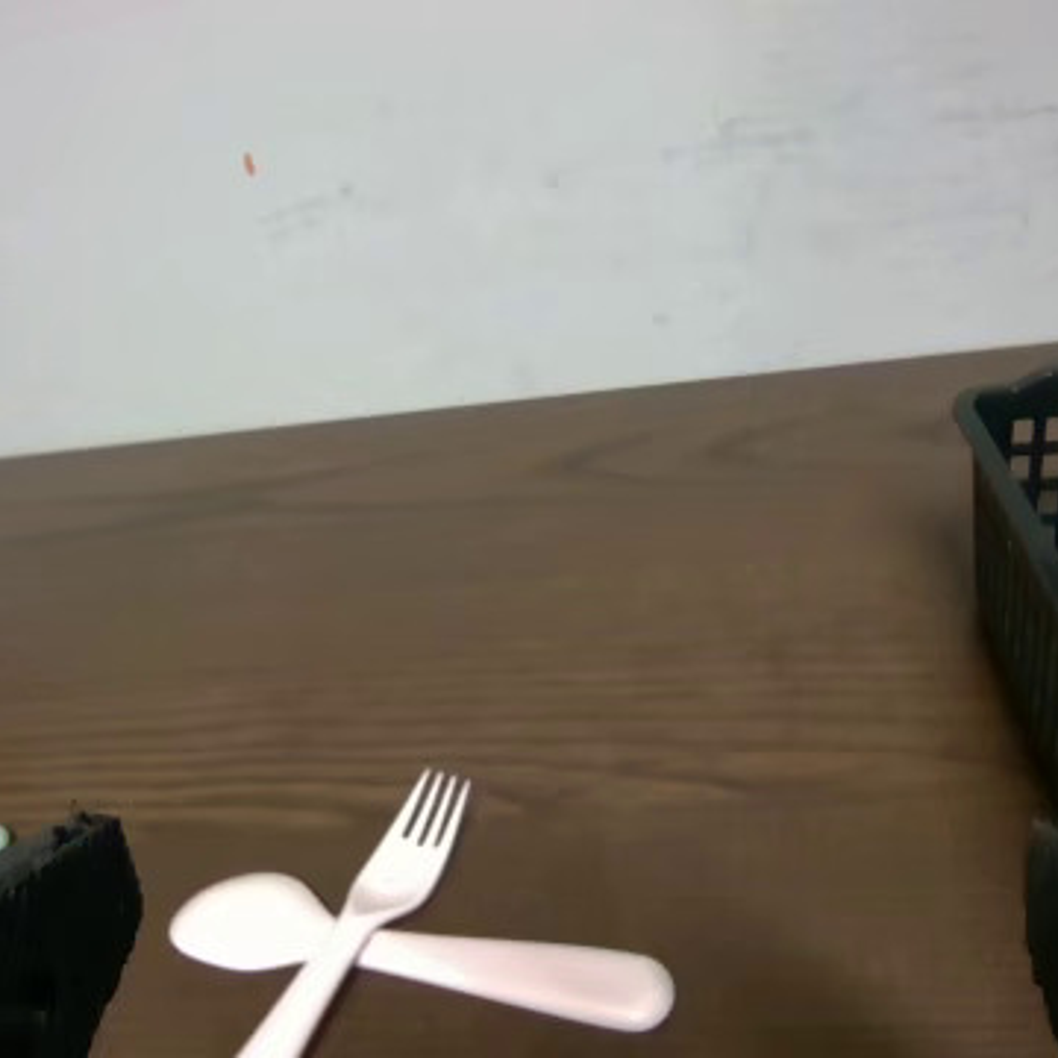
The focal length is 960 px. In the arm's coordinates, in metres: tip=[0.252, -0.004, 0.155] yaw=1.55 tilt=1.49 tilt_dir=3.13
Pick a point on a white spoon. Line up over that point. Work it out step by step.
White spoon: at (254, 921)
Going straight down, the gripper lands: below the image
Error right in the image ≈ -0.118 m
Error up in the image ≈ 0.129 m
Image right, in the arm's axes = (cos(yaw), sin(yaw)) = (cos(1.55), sin(1.55)) = (0.021, 1.000)
Image up, in the arm's axes = (-sin(yaw), cos(yaw)) = (-1.000, 0.021)
Move = error right × image right + error up × image up = -0.118 × (0.021, 1.000) + 0.129 × (-1.000, 0.021) = (-0.131, -0.115) m
Target = tip + move = (0.252, -0.004) + (-0.131, -0.115) = (0.121, -0.119) m
Distance to move = √((-0.131)² + (-0.115)²) = 0.174 m
Lined up already (within 0.02 m)? 0.174 ≥ 0.02, so no
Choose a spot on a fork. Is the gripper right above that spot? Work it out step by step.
Fork: at (398, 877)
Going straight down, the gripper lands: below the image
Error right in the image ≈ -0.073 m
Error up in the image ≈ 0.142 m
Image right, in the arm's axes = (cos(yaw), sin(yaw)) = (cos(1.55), sin(1.55)) = (0.021, 1.000)
Image up, in the arm's axes = (-sin(yaw), cos(yaw)) = (-1.000, 0.021)
Move = error right × image right + error up × image up = -0.073 × (0.021, 1.000) + 0.142 × (-1.000, 0.021) = (-0.144, -0.070) m
Target = tip + move = (0.252, -0.004) + (-0.144, -0.070) = (0.108, -0.074) m
Distance to move = √((-0.144)² + (-0.070)²) = 0.160 m
Lined up (within 0.02 m)? 0.160 ≥ 0.02, so no
